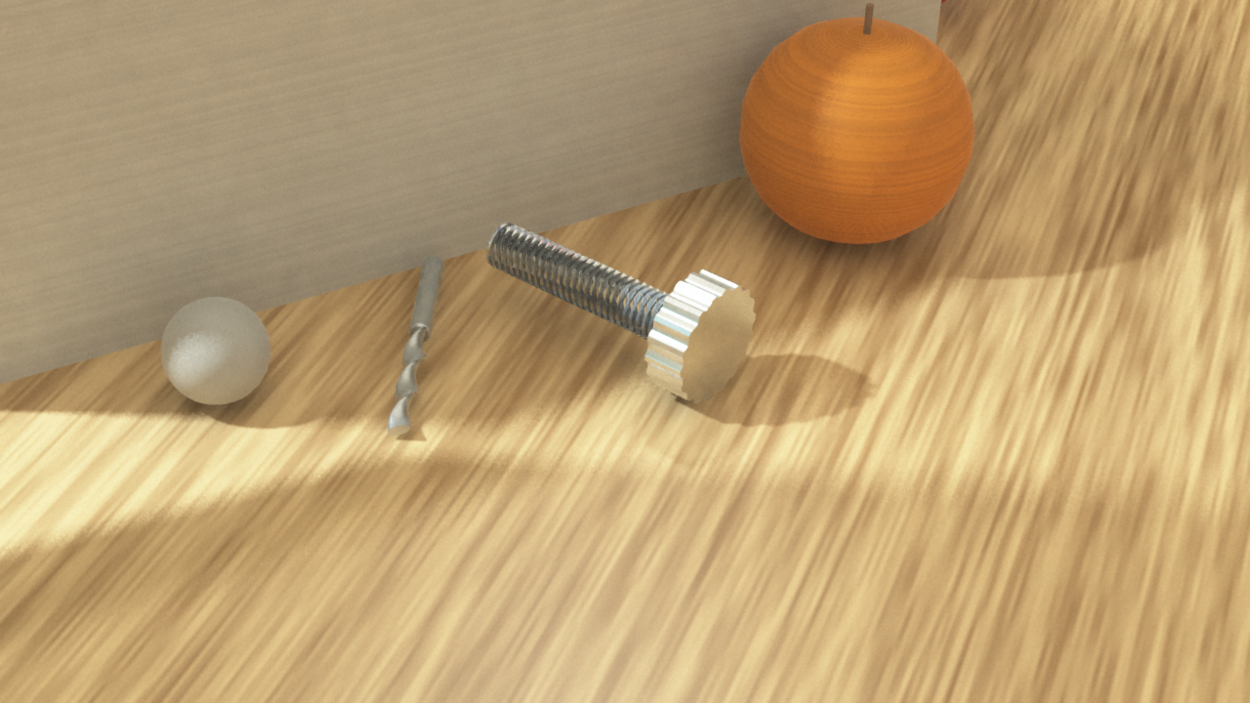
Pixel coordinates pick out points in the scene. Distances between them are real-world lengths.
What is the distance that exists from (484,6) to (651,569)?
195mm

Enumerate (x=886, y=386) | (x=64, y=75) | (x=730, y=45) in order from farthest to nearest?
(x=730, y=45)
(x=886, y=386)
(x=64, y=75)

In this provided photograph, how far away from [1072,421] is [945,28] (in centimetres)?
27.0

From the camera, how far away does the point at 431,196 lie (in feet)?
2.318

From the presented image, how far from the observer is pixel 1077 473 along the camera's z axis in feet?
2.095

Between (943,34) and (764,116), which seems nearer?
(764,116)

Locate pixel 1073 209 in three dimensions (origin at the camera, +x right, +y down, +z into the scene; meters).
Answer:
(0.159, -0.050, 0.766)

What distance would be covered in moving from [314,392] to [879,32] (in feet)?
0.721

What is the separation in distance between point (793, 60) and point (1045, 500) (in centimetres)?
17.4

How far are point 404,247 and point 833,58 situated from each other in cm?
15.3

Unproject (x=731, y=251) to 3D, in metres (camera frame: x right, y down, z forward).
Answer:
(0.036, -0.034, 0.734)

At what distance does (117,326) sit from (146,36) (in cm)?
9.6

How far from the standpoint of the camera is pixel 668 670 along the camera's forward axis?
1.844ft

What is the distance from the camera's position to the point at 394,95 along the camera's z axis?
0.678 meters

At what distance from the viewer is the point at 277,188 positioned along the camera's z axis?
673 mm

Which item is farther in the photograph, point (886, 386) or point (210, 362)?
point (886, 386)

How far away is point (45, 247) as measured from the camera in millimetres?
640

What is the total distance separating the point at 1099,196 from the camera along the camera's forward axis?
774 millimetres

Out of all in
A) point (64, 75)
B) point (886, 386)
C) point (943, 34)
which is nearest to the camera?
point (64, 75)

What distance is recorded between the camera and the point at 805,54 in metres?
0.708

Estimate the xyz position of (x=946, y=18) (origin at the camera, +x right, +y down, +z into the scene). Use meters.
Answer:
(0.132, -0.137, 0.891)

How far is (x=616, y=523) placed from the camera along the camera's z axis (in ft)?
2.005
